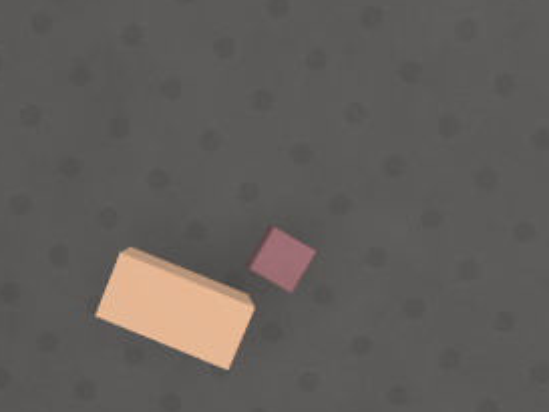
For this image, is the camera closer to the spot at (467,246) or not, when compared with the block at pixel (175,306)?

nope

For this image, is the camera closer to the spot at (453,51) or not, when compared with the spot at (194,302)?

nope

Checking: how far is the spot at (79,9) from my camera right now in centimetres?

45.6 cm.

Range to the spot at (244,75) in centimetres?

Somewhere near 46.9 cm.

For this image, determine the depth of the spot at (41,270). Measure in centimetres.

Its depth is about 45.2 cm.

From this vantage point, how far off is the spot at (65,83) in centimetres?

Its depth is about 45.5 cm.

